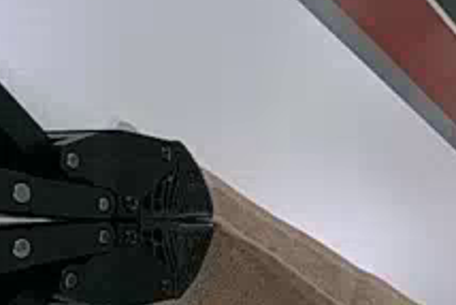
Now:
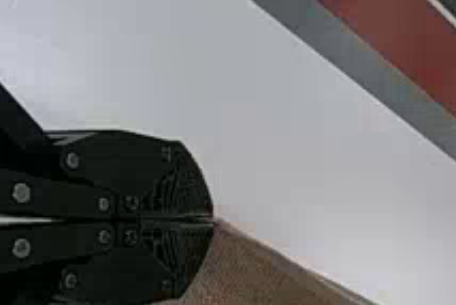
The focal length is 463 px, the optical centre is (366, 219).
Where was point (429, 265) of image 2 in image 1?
[365, 178]
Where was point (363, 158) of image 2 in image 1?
[310, 78]
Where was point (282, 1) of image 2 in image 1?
out of view
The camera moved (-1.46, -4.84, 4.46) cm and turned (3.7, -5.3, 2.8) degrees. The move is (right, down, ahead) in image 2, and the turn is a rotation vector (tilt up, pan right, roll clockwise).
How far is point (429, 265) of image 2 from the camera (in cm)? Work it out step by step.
In image 1: (365, 178)
Lens distortion: small
With the camera's turn undone = (365, 178) rotated by (-3.7, 5.3, -2.8) degrees = (407, 207)
Shift in y = 207 - 265 = -58 px
Pixels from centre = 207 - 219 = -12 px
Depth = (focal length * move down - pixels from centre * move ahead) / shift = (463 * (-4.84) - (-12) * 4.46) / (-58) = (-2240.92 - (-53.52)) / (-58) = -2187.4 / (-58) = 37.7 cm
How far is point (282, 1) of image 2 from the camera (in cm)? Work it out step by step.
In image 1: out of view, so can't triangulate
Depth by eye: about 180.1 cm
